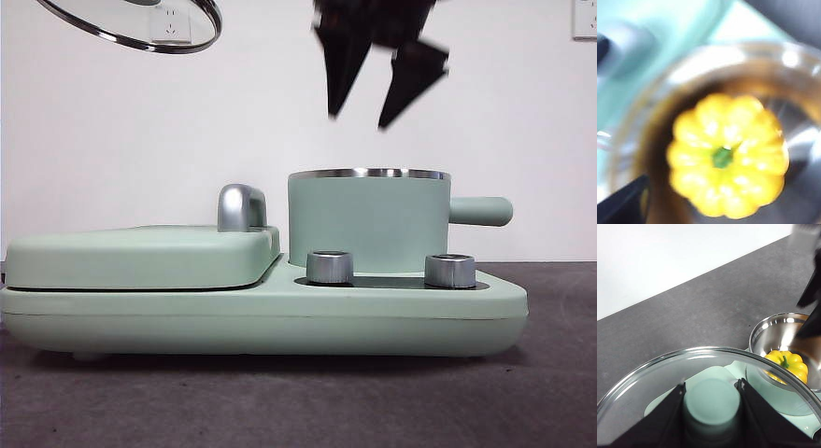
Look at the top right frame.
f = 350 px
depth of the pumpkin at (727, 164)
Roughly is fine. Reply in plain English. Answer: The distance from the camera to the pumpkin at (727, 164) is 212mm.
Camera-to-spot at (720, 96) range? Roughly is fine. Reply in plain English. Answer: From the lens, the spot at (720, 96) is about 219mm away.
When you look at this picture and think about how far things are from the camera, which would you say is nearer, the spot at (618, 66) or the spot at (634, 3)? Reply in plain English. Answer: Comparing how far the spot at (618, 66) and the spot at (634, 3) are from the camera, the nearer is the spot at (618, 66).
how far away is the spot at (663, 9) from the camera in this shot
Roughly is fine. Reply in plain English. Answer: The spot at (663, 9) sits 236mm from the camera.
